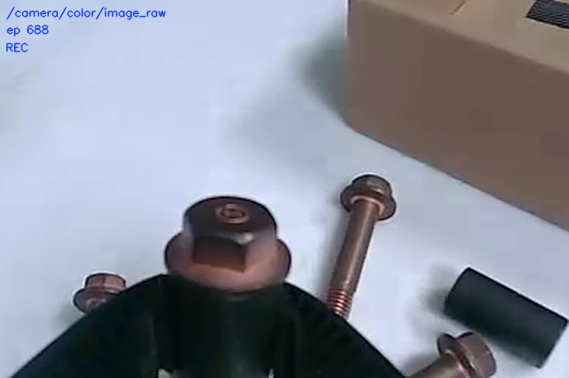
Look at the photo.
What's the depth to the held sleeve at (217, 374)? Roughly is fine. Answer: About 12 cm.
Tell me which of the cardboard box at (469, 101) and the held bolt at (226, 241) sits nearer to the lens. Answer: The held bolt.
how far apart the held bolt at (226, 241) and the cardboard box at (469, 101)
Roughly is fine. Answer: About 15 cm.
